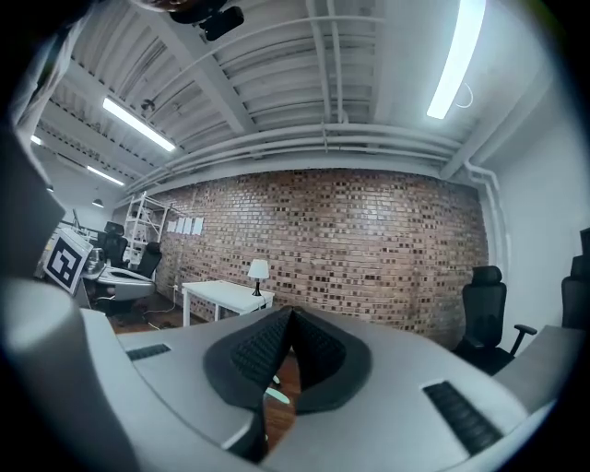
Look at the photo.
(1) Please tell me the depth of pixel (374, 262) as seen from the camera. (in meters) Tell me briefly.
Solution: Close to 1.27 m.
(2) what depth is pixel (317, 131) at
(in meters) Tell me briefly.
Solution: Looks like 1.24 m.
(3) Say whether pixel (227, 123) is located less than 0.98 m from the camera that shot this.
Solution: no
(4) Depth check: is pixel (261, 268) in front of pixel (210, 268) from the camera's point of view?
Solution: yes
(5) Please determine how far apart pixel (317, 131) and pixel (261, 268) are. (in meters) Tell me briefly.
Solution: Straight line: 1.49 m.
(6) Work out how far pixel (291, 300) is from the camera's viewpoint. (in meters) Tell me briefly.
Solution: Somewhere near 1.39 m.
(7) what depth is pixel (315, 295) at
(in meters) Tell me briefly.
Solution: 1.34 m or so.
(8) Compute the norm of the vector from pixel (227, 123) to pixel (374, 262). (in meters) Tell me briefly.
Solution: Roughly 2.52 m in a straight line.
